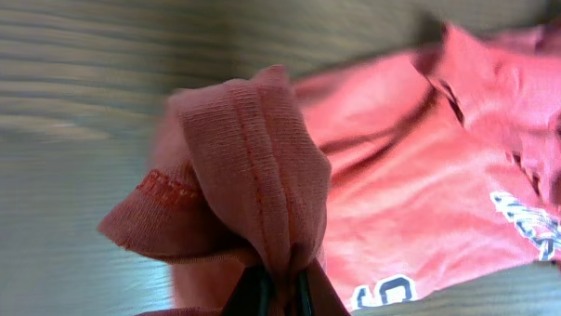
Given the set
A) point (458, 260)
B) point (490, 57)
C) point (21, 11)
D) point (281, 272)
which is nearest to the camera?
point (281, 272)

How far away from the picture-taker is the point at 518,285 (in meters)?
0.273

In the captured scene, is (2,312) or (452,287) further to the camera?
(452,287)

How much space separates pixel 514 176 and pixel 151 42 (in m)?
0.292

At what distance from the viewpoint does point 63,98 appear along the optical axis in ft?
0.616

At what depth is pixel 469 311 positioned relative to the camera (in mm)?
262

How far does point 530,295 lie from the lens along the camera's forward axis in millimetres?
277

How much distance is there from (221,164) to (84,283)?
0.568 feet

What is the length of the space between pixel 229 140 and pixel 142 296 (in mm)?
171

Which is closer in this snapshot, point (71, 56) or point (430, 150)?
point (71, 56)

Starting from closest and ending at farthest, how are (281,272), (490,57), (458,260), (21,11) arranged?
(281,272)
(21,11)
(490,57)
(458,260)

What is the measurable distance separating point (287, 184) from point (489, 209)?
24.0cm

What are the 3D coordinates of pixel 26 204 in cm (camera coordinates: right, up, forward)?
(-15.6, -2.8, 18.5)

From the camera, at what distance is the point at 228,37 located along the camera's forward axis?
0.208 metres

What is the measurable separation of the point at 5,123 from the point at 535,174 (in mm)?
374

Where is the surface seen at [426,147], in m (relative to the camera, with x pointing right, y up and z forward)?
(0.113, 0.008, 0.230)

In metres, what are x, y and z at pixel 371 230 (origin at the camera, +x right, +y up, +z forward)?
(0.071, -0.056, 0.233)

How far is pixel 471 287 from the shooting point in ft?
0.857

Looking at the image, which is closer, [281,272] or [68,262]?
[281,272]

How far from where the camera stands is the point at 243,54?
210 millimetres

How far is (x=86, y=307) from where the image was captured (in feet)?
0.641

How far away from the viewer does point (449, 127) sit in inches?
8.98
